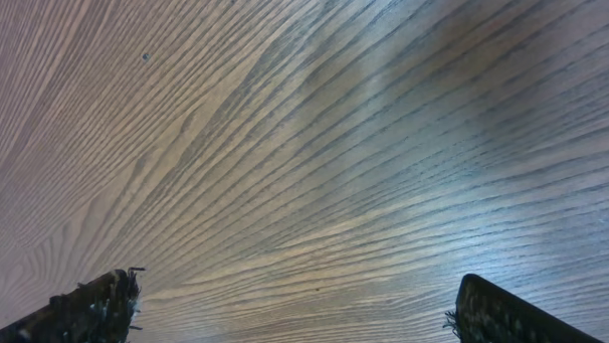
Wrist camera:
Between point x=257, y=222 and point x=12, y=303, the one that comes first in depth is point x=257, y=222.
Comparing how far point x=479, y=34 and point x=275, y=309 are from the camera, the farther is point x=275, y=309.
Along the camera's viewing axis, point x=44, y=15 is 232 mm out.
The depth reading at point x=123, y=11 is 208 mm.
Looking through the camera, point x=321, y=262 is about 248 mm away.
